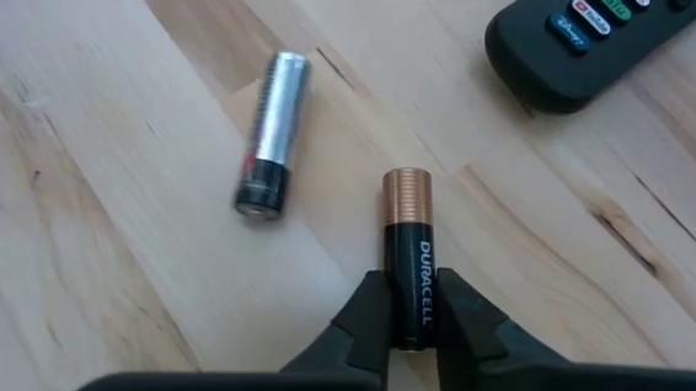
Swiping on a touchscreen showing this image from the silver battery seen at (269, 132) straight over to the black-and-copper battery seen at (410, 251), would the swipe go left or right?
right
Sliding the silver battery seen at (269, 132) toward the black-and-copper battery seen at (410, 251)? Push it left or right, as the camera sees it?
right
